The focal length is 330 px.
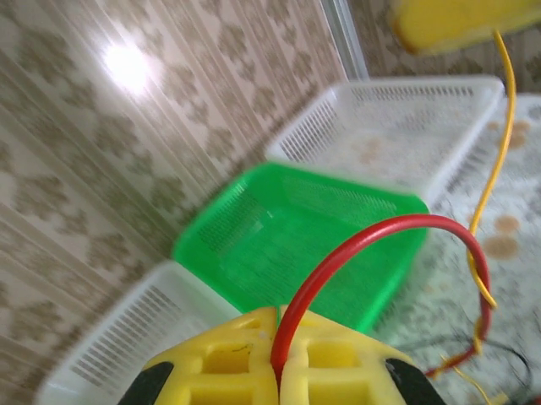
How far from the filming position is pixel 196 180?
2.083 feet

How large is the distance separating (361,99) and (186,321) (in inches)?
22.02

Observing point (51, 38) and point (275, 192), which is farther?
point (275, 192)

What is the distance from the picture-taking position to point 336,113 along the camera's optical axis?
742 millimetres

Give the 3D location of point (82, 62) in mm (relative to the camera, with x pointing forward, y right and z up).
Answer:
(473, -277, 204)

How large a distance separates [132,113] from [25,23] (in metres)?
0.167

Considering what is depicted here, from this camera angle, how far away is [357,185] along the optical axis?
476 mm

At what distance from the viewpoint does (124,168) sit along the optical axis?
0.542 meters

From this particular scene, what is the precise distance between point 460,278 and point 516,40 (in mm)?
477

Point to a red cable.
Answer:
(372, 237)

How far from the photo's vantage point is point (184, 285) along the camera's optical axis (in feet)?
1.687

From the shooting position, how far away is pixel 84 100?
48.5cm

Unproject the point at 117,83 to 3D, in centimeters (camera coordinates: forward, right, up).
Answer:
(50.9, -24.3, 18.7)

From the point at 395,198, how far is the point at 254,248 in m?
0.290

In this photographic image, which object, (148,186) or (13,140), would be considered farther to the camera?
(148,186)

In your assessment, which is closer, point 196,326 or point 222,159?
point 196,326

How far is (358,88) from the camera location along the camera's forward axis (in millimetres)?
688

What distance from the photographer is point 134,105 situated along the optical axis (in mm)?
532
